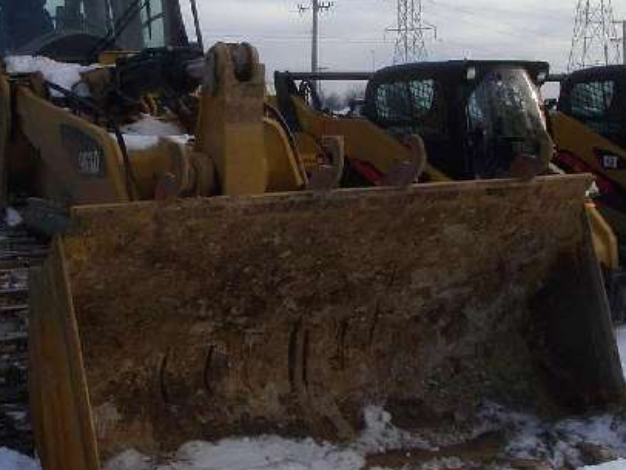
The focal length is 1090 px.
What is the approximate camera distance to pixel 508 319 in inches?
209

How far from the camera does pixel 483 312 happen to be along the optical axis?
17.3 ft

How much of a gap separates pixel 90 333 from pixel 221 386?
0.65 metres

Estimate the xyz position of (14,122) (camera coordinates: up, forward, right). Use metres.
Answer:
(0.56, 5.41, -1.49)

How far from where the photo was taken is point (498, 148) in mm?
8525

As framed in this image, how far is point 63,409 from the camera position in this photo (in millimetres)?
3842

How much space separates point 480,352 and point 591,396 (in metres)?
0.56

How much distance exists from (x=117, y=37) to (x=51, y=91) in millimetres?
602

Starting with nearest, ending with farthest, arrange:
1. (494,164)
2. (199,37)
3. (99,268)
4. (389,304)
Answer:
1. (99,268)
2. (389,304)
3. (199,37)
4. (494,164)

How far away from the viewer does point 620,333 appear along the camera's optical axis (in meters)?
7.88

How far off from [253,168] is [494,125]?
461 centimetres

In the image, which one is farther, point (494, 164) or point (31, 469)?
point (494, 164)

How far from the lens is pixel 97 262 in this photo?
4193mm

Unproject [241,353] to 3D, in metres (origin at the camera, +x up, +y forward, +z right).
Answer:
(-0.52, 4.76, -0.31)

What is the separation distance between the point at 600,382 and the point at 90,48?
9.92ft

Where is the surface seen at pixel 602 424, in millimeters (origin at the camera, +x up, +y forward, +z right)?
(-855, 4902, 1303)

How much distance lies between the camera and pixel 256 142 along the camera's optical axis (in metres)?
4.30

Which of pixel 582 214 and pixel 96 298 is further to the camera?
pixel 582 214

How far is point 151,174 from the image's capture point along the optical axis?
449 cm

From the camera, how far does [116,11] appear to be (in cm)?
578

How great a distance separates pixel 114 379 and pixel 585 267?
2.27 metres

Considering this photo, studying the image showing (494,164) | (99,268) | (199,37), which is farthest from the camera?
(494,164)

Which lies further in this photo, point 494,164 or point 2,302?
point 494,164
